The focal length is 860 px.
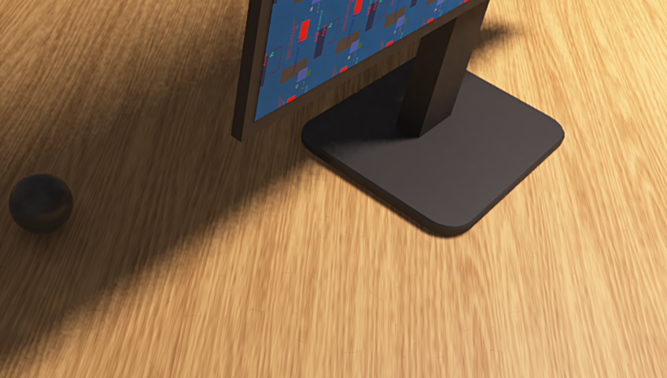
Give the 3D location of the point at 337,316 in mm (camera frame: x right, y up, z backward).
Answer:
(3, -88, -593)

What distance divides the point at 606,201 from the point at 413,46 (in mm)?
262

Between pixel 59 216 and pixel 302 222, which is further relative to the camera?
pixel 302 222

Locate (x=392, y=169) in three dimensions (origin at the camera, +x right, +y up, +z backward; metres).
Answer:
(0.049, 0.016, -0.711)

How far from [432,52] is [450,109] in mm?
89

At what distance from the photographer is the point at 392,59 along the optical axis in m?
0.861

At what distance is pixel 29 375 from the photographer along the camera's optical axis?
20.21 inches

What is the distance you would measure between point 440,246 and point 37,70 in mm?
376

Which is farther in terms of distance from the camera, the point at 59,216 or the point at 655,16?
the point at 655,16

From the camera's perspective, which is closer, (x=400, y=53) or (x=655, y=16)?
(x=400, y=53)

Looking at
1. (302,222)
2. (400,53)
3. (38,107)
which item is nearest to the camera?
(302,222)

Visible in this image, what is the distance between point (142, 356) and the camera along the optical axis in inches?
21.20

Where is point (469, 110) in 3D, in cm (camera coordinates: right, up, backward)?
(12.7, 7.3, -79.9)

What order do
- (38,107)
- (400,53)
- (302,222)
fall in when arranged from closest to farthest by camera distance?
1. (302,222)
2. (38,107)
3. (400,53)

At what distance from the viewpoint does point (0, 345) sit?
1.723ft

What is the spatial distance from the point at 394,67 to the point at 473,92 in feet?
0.275

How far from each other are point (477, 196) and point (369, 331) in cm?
17.6

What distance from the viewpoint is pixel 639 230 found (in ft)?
2.388

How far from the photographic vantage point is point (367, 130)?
746 millimetres

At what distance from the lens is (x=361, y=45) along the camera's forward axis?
1.773ft

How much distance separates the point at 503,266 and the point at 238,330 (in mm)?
218

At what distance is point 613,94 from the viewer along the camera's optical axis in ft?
2.922

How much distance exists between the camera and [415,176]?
710 millimetres
